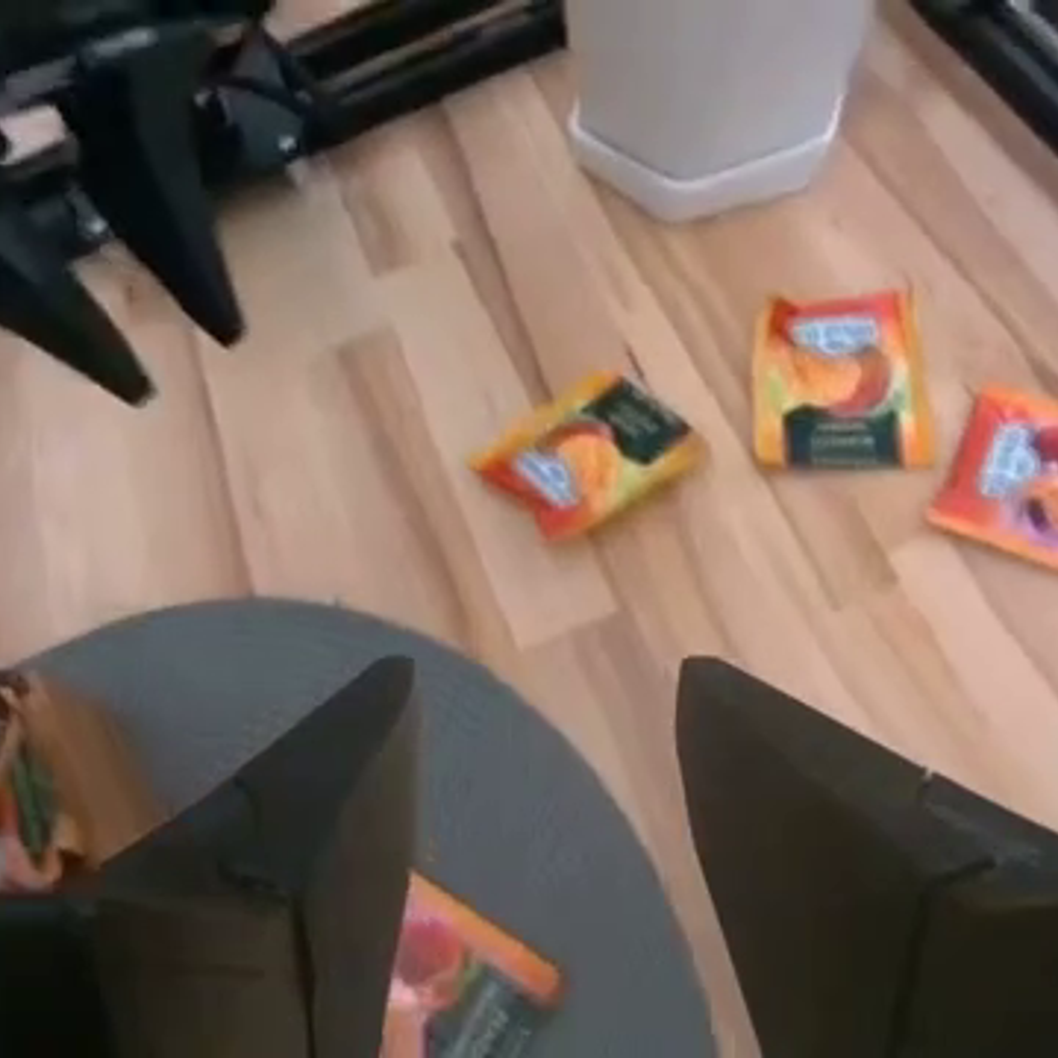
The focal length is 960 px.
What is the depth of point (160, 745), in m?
0.38
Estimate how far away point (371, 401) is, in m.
0.43
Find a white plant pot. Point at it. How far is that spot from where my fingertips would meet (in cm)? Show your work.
Where the fingertips would meet: pixel (559, 696), depth ≈ 10.9 cm
White plant pot: pixel (715, 74), depth ≈ 36.2 cm
Forward = object depth - fingertip depth = 36.2 - 10.9 = 25.3 cm
Right of the fingertips ≈ 8.5 cm
Down from the fingertips ≈ -19.4 cm
Distance = sqrt(forward^2 + right^2 + down^2) = sqrt(25.3^2 + 8.5^2 + (-19.4)^2) = 33.0 cm
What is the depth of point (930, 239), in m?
0.40
